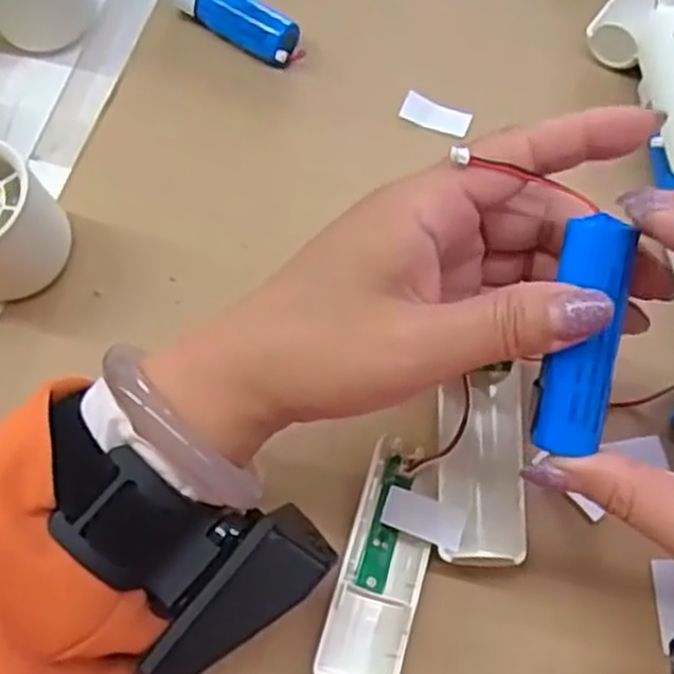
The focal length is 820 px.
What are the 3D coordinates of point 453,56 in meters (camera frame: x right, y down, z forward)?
(0.062, -0.150, 0.435)

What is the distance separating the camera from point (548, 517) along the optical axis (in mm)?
336

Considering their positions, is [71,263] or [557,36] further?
[557,36]

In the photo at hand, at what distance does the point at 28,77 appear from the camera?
0.44m

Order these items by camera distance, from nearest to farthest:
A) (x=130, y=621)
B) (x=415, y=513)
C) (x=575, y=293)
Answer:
(x=575, y=293) → (x=130, y=621) → (x=415, y=513)

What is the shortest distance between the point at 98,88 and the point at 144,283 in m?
0.12

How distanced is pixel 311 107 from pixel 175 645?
27.0 centimetres

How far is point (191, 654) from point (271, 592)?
0.04 m

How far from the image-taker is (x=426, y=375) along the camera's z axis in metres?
0.23

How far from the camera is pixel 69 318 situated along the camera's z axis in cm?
37.9

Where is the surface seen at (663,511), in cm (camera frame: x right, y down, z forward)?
(9.6, 5.1, 23.9)

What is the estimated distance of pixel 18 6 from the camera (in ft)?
1.39

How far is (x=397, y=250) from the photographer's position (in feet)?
0.78

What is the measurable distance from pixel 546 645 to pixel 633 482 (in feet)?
0.34

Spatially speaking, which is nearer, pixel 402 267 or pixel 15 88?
pixel 402 267

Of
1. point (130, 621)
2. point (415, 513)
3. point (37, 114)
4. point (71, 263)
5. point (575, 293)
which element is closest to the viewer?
point (575, 293)

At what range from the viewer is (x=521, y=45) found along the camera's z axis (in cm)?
43.8

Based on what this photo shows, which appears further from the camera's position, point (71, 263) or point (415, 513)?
point (71, 263)

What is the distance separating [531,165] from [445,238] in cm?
3.4

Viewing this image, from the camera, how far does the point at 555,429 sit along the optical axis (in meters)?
0.25

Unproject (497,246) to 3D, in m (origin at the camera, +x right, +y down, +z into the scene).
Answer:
(0.052, -0.030, 0.267)

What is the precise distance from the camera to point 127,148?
411 mm

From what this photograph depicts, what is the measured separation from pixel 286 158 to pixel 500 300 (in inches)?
8.06
